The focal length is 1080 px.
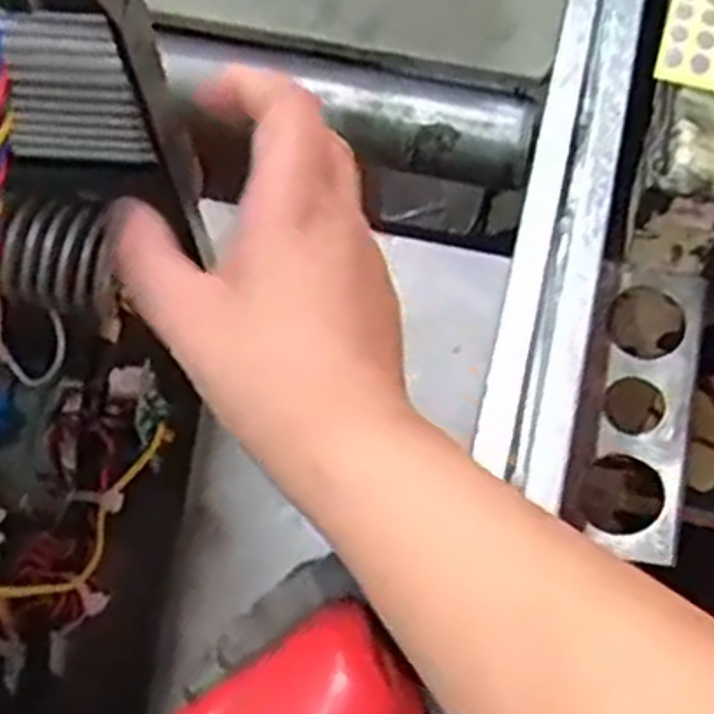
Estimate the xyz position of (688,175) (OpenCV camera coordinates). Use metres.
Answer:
(0.151, -0.082, 0.477)

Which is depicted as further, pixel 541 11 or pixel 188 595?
pixel 541 11

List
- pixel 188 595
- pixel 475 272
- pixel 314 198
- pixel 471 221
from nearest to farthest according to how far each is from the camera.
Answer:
1. pixel 314 198
2. pixel 188 595
3. pixel 475 272
4. pixel 471 221

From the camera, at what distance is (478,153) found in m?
0.542

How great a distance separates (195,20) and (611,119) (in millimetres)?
215

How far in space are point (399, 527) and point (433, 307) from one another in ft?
0.755

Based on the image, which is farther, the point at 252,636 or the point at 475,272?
the point at 475,272

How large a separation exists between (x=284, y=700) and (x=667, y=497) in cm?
23.4

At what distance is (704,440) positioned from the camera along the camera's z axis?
84.9 centimetres

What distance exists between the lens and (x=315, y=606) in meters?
0.325

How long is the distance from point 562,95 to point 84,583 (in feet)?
1.083

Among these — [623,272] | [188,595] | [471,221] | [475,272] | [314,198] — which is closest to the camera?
[314,198]

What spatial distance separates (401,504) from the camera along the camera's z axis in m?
0.260

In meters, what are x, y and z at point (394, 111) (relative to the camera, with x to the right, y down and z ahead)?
(0.020, -0.125, 0.548)

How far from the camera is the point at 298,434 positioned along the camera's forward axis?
286 mm

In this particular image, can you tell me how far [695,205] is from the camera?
0.479 metres

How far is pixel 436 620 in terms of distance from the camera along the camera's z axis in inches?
9.25

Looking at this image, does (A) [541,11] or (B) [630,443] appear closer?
(B) [630,443]

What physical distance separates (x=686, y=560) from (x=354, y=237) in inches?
33.40

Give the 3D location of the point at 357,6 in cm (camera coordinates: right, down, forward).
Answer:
(0.1, -18.2, 56.2)

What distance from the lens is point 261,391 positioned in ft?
0.969

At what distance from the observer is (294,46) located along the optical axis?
0.558m
